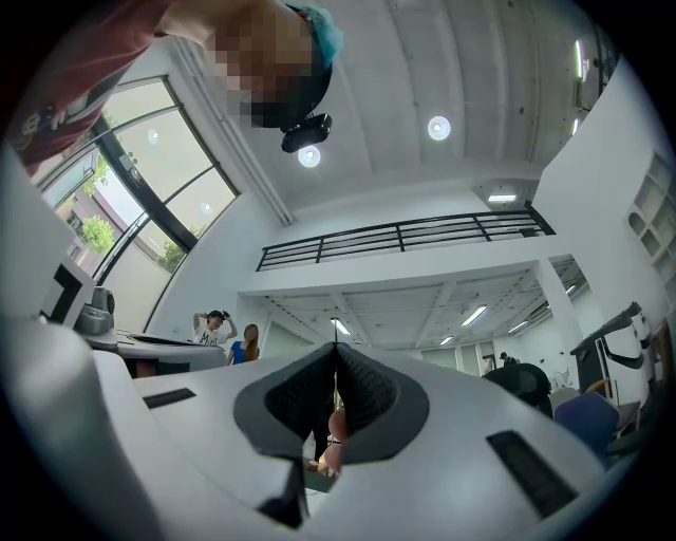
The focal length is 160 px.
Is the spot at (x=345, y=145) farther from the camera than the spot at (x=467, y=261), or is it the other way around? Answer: The spot at (x=345, y=145) is farther.
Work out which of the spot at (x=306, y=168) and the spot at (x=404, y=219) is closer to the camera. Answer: The spot at (x=404, y=219) is nearer the lens.
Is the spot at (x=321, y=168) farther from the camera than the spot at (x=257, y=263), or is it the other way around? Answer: The spot at (x=321, y=168) is the more distant one.
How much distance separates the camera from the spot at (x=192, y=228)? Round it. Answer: Maybe 2.3 m.
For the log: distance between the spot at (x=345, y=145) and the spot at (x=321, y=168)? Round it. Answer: Just about 0.9 m.
